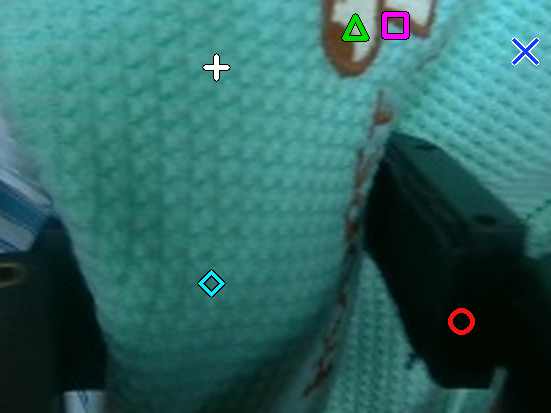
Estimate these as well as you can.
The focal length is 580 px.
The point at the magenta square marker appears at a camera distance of 6.4 cm.
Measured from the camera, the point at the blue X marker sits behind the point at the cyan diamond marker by 2.0 cm.
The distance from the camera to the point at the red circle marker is 7.2 cm.
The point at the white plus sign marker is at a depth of 5.7 cm.
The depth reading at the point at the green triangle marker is 6.2 cm.
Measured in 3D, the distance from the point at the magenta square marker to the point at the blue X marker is 3.1 cm.
